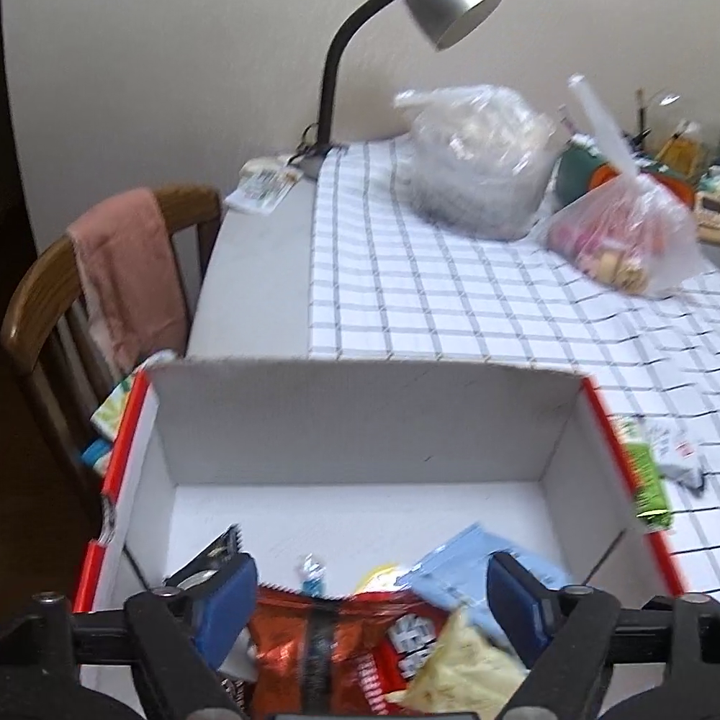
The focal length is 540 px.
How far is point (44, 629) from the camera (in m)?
0.079
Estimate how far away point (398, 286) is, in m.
0.572
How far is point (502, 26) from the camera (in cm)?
76.9
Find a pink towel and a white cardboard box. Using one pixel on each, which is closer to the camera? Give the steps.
Pink towel: pixel (128, 271), depth ≈ 64.8 cm
White cardboard box: pixel (361, 466), depth ≈ 36.0 cm
Comparison: 36.0 < 64.8
Answer: white cardboard box
